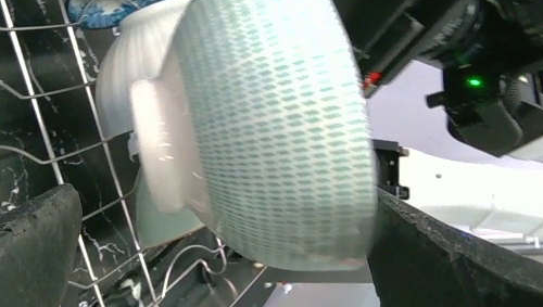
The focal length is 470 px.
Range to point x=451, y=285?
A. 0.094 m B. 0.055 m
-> A
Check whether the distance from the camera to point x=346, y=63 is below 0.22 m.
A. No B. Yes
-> B
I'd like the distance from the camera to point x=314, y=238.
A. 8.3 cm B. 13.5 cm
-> B
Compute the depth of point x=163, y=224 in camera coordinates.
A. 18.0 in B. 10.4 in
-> B
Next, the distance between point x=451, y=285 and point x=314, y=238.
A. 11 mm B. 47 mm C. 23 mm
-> B
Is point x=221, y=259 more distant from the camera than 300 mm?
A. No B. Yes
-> B
